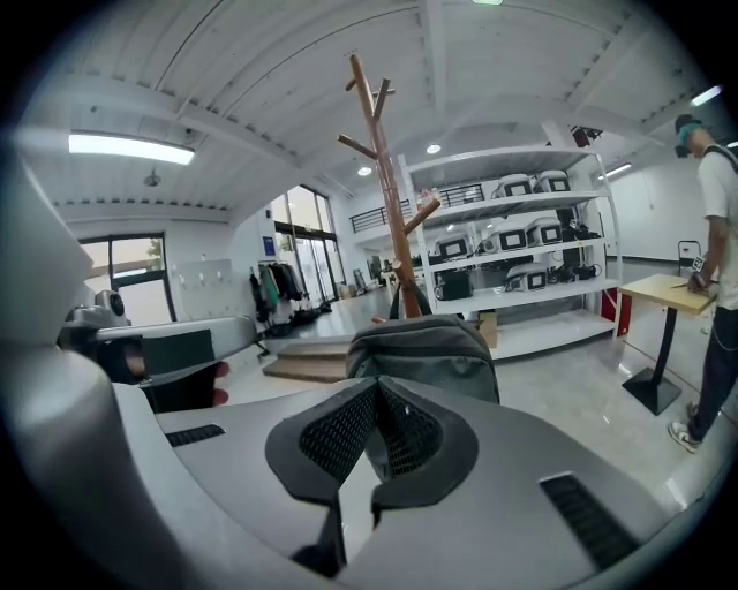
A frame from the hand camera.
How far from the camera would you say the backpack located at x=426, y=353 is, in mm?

259

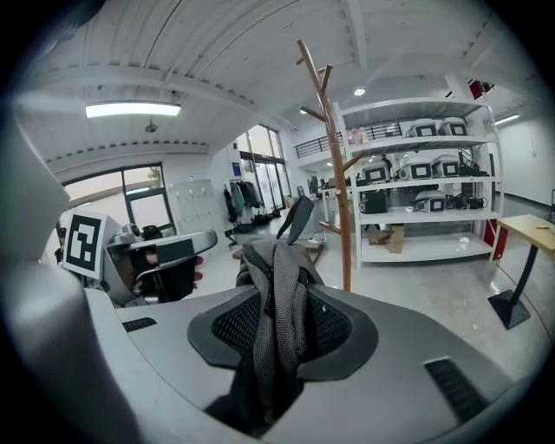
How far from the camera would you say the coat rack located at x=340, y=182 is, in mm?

382

